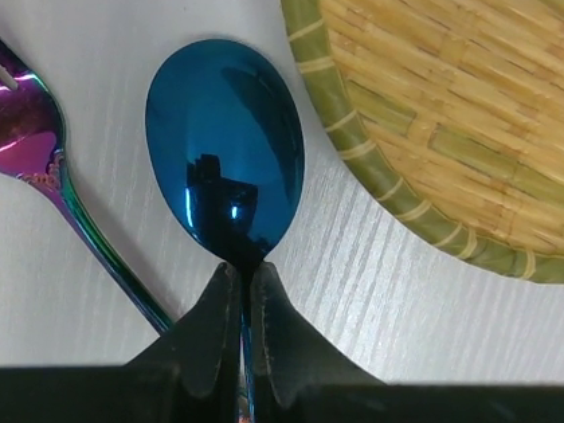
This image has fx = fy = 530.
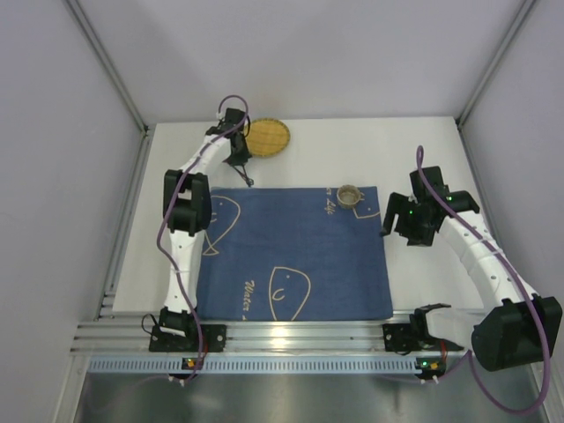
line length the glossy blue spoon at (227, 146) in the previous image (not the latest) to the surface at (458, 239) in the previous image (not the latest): 6.3 centimetres
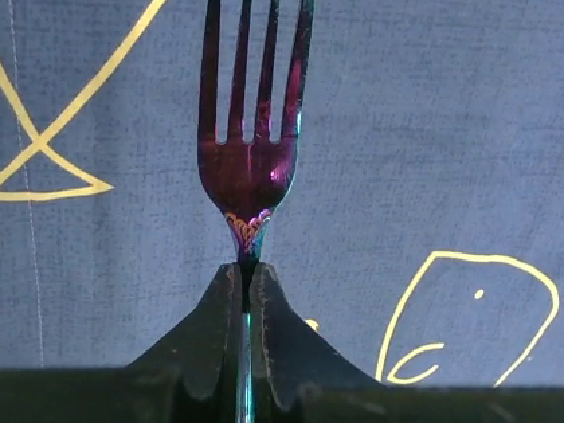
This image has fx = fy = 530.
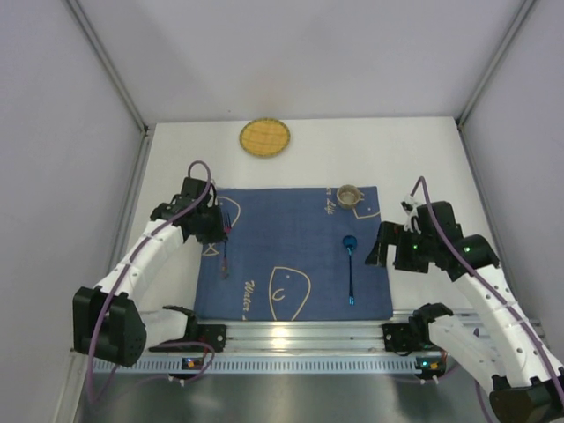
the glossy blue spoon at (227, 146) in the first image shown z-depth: 13.2 centimetres
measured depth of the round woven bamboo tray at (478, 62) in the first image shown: 13.5 centimetres
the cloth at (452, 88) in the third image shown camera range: 24.4 centimetres
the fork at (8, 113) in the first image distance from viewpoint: 12.8 centimetres
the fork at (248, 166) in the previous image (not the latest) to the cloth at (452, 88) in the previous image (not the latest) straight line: 14.9 centimetres
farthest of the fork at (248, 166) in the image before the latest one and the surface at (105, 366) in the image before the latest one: the surface at (105, 366) in the image before the latest one
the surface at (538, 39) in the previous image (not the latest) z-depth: 24.7 centimetres
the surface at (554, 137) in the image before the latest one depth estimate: 27.4 centimetres
